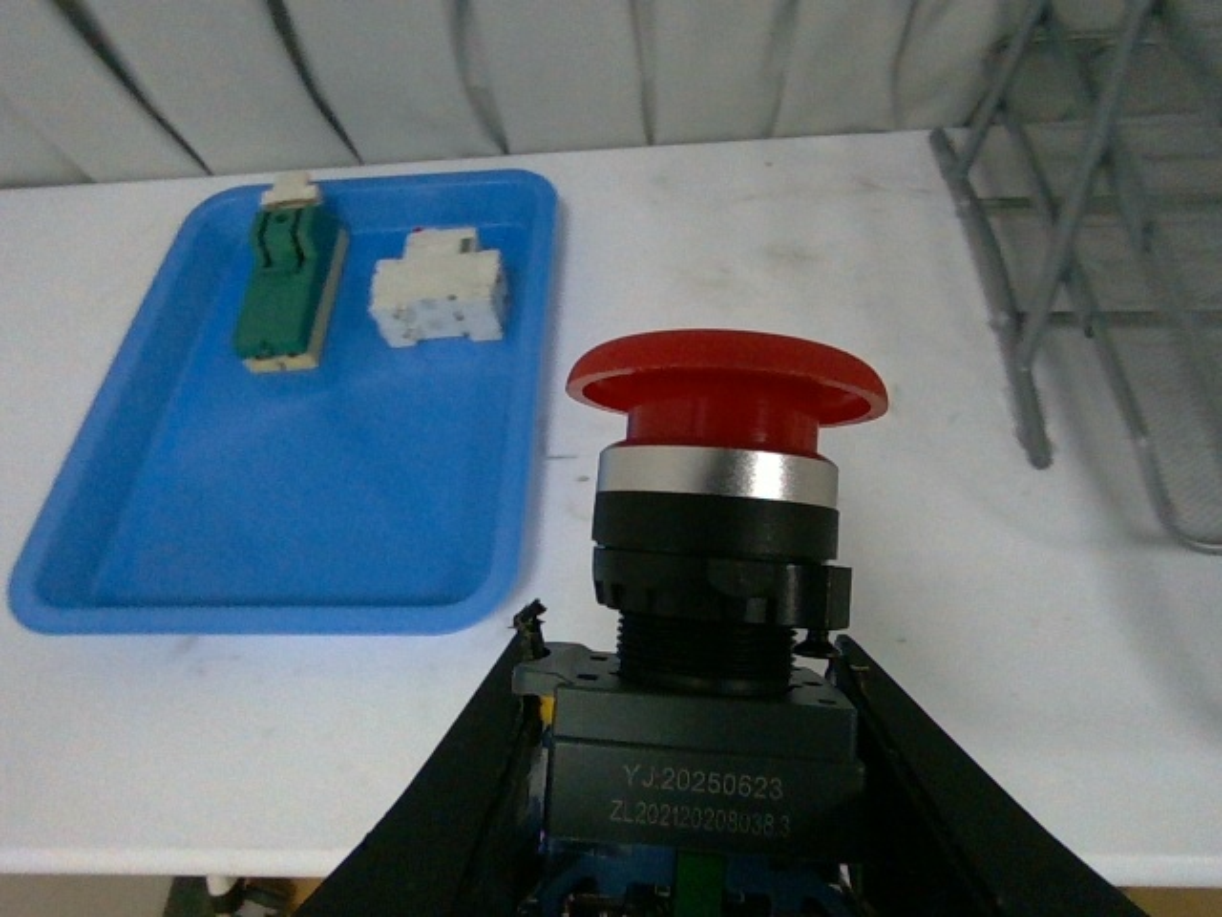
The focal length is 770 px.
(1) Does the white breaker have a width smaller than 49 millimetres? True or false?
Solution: False
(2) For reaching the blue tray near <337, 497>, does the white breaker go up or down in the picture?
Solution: down
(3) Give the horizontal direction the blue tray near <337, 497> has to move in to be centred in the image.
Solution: right
